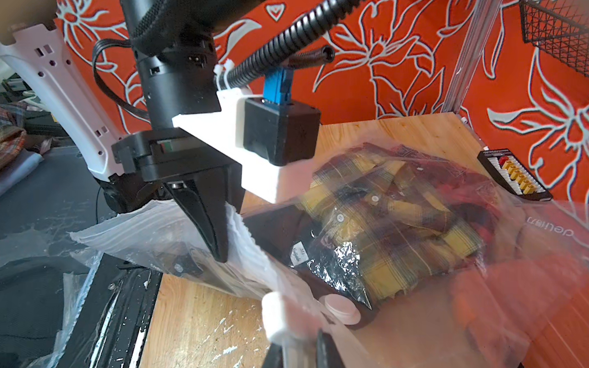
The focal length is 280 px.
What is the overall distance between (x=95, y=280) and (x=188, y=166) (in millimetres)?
459

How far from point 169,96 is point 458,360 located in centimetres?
45.4

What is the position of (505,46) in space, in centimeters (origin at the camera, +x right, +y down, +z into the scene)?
(47.5, -28.7, 61.9)

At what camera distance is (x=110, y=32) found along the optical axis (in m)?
0.620

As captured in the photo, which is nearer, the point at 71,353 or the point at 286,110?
the point at 286,110

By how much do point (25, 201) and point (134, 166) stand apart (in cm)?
70.9

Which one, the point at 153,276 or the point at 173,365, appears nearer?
the point at 173,365

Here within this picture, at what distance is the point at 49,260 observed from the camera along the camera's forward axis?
53.1cm

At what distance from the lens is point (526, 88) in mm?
573

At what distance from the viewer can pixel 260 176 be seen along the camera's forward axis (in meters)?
0.142

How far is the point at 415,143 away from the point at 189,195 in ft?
2.083

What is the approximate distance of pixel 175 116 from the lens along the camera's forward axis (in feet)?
0.595

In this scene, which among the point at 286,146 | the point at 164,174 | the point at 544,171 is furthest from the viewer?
the point at 544,171

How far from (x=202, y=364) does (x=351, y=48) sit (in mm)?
683

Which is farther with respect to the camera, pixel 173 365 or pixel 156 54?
pixel 173 365

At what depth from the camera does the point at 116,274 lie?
1.638 feet

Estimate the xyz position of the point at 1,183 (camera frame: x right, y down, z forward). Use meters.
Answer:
(-0.698, 0.000, 0.670)

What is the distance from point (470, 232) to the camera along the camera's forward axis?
43.4 centimetres

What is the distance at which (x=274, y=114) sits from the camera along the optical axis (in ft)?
0.418

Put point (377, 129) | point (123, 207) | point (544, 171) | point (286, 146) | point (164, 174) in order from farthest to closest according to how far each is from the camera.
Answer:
1. point (377, 129)
2. point (544, 171)
3. point (123, 207)
4. point (164, 174)
5. point (286, 146)

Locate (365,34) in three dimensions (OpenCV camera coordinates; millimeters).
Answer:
(171, -334, 670)

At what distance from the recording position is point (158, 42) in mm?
167

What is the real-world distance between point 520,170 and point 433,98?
0.315m
